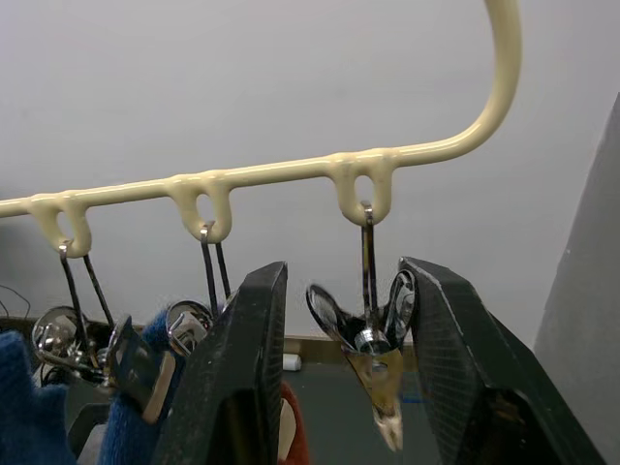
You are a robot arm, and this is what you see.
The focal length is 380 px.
Does the empty clip @ (373, 363) lie beyond 6cm of the camera? Return a boolean.

true

The surface at (264, 293) is how far from the camera, in cm? Digits only.

7.9

is the surface at (364, 15) closer than 100cm to the camera
Return a boolean.

true

